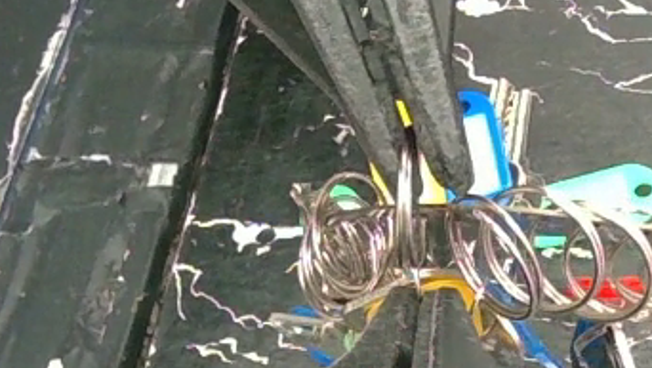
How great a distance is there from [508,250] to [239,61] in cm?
20.2

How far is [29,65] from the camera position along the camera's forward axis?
345mm

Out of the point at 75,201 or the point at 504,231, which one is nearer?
the point at 504,231

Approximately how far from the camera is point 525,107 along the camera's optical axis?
10.79 inches

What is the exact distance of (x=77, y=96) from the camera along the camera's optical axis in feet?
1.102

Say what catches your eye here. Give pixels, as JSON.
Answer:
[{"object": "keyring", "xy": [551, 256]}]

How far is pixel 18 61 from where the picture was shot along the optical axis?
1.139 feet

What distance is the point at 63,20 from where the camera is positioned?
0.351 meters

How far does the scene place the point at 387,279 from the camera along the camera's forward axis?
0.473 feet

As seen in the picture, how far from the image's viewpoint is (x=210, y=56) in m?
0.329

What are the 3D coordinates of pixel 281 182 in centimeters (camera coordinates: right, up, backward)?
(-1.4, 0.1, -29.5)

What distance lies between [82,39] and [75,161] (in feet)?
0.178

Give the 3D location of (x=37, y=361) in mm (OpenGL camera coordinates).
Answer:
(-95, -59, -293)

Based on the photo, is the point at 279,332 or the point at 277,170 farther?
the point at 277,170

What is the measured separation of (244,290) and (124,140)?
0.264 ft

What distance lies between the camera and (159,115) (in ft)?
1.060

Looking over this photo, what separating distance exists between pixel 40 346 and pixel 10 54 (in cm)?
12.2
